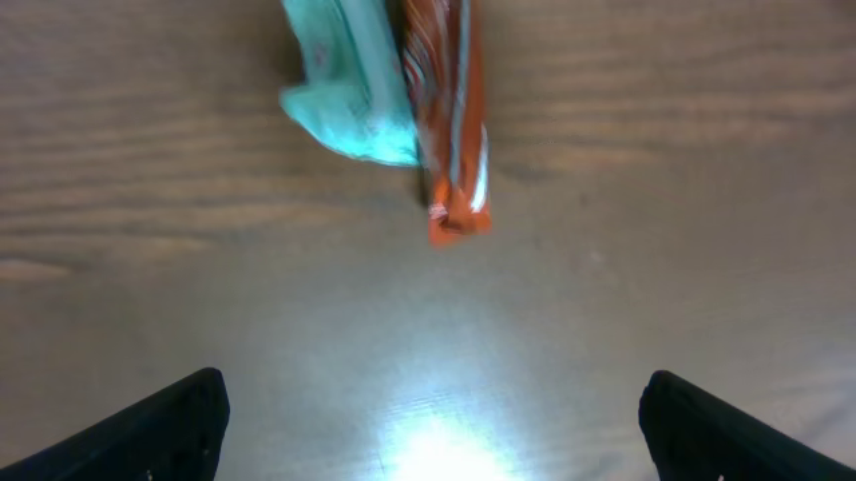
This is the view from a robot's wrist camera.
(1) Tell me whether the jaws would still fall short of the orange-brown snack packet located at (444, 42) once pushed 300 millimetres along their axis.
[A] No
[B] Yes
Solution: A
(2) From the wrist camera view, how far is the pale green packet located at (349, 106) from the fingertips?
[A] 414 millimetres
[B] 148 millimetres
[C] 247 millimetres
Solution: B
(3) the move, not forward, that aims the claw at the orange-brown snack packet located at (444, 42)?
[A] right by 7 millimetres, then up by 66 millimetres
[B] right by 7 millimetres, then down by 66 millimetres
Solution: A
